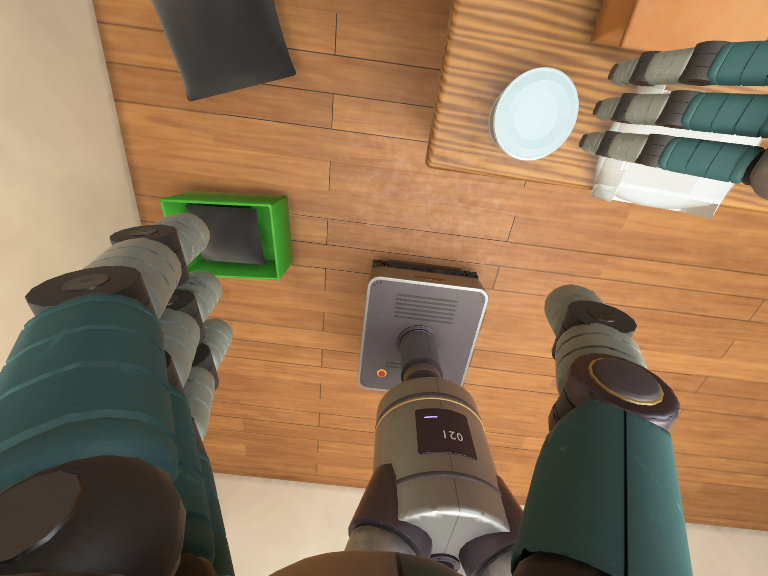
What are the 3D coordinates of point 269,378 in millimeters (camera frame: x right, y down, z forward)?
(-716, 566, 1958)

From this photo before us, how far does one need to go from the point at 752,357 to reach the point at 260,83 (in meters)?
2.888

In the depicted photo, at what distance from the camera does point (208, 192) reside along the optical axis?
56.97 inches

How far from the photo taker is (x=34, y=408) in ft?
0.187

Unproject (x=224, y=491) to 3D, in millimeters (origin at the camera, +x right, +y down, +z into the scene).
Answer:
(-1153, 1471, 2264)

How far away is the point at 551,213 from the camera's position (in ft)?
4.821

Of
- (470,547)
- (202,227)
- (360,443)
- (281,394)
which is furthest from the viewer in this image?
(360,443)

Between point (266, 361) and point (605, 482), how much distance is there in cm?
201.3

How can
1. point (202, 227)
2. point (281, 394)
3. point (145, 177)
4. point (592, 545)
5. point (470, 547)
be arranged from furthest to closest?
point (281, 394) → point (145, 177) → point (470, 547) → point (202, 227) → point (592, 545)

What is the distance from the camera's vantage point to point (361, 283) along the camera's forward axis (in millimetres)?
1656

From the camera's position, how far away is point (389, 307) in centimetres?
139.5

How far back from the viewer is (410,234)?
1.533 meters

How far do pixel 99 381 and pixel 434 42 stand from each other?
4.965 feet

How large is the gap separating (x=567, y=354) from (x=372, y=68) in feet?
4.690

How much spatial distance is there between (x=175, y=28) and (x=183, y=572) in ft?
5.075

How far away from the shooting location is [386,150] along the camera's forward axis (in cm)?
137.4

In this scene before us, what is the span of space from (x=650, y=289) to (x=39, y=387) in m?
2.128

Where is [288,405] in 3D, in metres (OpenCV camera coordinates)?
(-0.626, 0.770, 2.053)

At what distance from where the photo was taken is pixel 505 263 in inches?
62.34

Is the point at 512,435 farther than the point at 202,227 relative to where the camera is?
Yes

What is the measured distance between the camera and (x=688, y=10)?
477mm

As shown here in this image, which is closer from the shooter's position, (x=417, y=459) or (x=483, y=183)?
(x=417, y=459)
